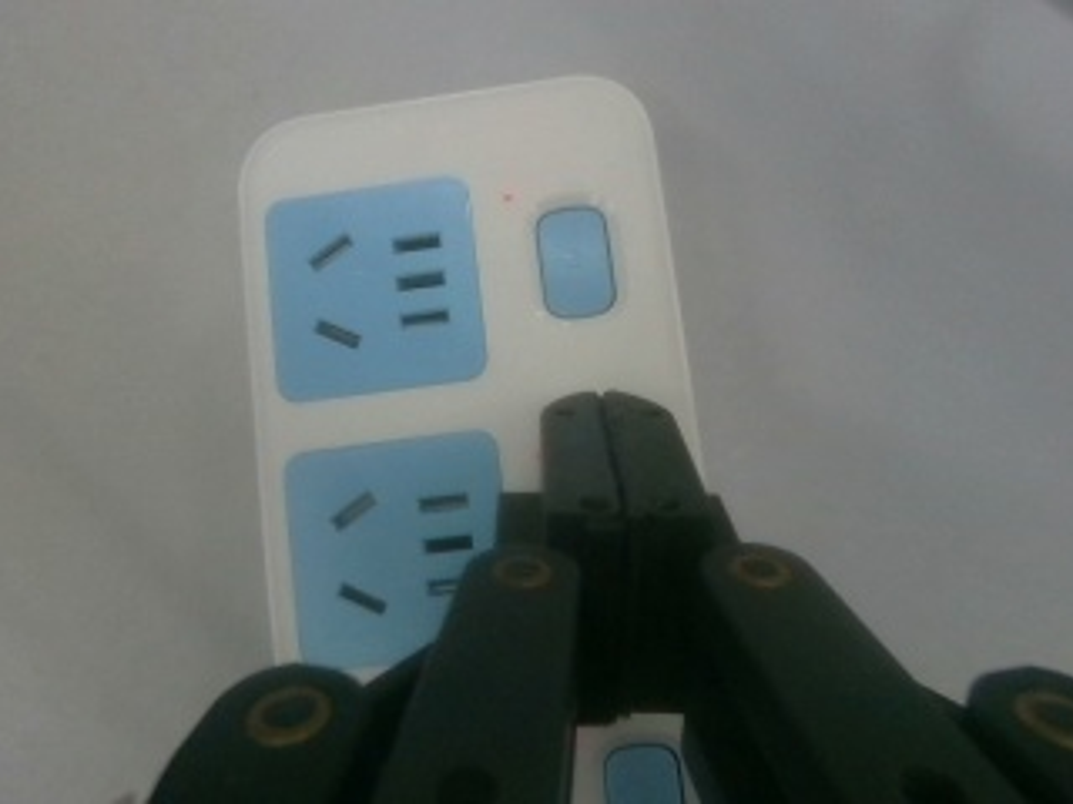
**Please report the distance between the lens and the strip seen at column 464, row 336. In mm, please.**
116 millimetres.

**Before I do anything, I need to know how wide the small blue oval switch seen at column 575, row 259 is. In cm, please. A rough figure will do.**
1 centimetre.

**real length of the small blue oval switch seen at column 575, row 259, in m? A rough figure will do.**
0.02 metres.

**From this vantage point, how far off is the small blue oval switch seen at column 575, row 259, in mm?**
116 millimetres.

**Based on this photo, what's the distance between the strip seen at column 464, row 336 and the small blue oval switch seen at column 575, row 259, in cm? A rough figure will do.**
2 centimetres.

